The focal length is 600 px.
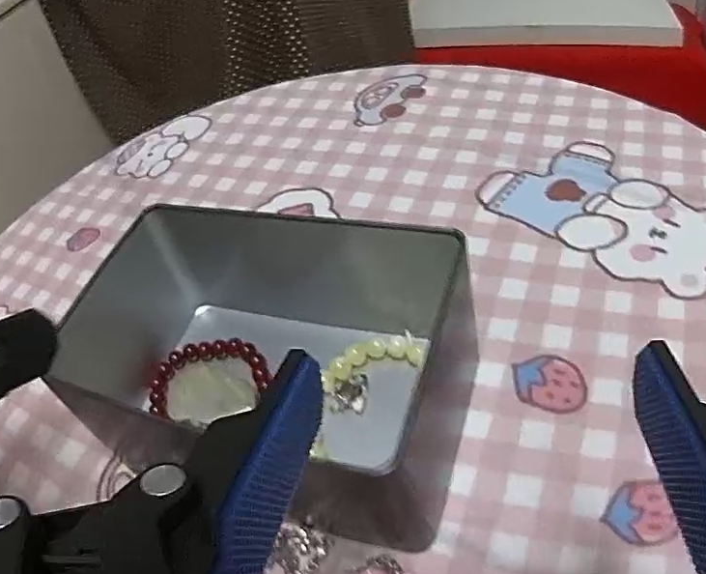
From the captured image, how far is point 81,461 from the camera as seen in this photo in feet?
0.83

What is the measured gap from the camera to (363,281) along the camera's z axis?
242mm

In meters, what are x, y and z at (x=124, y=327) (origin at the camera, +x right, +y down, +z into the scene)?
(-0.101, 0.019, 0.248)

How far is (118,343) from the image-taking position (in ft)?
0.80

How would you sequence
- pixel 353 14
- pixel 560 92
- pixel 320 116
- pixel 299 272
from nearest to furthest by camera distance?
pixel 299 272, pixel 560 92, pixel 320 116, pixel 353 14

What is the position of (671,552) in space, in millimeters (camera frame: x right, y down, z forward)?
(103, 96, 170)

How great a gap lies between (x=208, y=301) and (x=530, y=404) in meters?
0.16

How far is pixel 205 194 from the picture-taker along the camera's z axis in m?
0.37

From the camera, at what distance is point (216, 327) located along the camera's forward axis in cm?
29.0

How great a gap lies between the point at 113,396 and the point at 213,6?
71.3 centimetres

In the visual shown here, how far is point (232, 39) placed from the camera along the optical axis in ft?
2.66

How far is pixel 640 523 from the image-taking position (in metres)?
0.18

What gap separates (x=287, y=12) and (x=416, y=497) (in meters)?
0.77

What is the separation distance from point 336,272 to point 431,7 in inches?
50.81

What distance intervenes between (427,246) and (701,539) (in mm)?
153

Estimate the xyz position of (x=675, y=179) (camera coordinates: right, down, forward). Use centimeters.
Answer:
(17.8, -5.8, 29.3)

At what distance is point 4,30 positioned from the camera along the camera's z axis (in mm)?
804

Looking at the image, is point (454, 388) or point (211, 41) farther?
point (211, 41)

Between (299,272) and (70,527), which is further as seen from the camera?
(299,272)

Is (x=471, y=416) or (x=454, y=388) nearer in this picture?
(x=454, y=388)

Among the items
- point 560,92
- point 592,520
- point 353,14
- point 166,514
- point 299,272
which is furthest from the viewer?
point 353,14

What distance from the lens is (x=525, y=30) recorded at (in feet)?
3.87

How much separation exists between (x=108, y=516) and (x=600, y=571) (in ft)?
0.54
